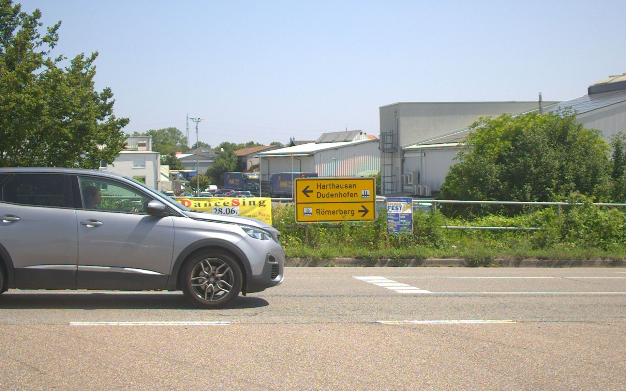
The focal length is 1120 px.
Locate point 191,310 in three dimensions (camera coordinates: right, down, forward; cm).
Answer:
(-136, 135, 1274)

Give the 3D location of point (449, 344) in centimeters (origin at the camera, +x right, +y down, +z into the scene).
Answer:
(129, 142, 1040)

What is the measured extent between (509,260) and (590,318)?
32.1 ft

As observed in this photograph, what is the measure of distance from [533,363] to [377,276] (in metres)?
9.68

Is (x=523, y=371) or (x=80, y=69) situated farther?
(x=80, y=69)

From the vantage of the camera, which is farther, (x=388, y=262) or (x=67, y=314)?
(x=388, y=262)

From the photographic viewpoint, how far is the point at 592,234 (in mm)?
25758

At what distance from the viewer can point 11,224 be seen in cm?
1246

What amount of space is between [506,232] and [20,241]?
15760mm

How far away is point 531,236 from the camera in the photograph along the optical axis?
2598cm

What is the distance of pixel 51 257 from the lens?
494 inches

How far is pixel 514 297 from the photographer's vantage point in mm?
15250

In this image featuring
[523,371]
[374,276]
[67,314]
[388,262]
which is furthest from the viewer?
[388,262]

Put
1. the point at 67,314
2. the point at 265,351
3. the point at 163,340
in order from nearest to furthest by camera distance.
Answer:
the point at 265,351 → the point at 163,340 → the point at 67,314

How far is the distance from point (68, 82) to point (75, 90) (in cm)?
34

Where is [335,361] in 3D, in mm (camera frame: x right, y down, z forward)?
(203, 1413, 9323)

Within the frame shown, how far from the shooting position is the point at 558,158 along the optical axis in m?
36.5

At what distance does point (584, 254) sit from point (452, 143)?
45722mm

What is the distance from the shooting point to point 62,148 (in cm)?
2788

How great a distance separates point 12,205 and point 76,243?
0.84 m

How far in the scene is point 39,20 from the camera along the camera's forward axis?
95.8ft

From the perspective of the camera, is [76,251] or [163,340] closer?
[163,340]

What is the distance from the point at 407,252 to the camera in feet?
73.2
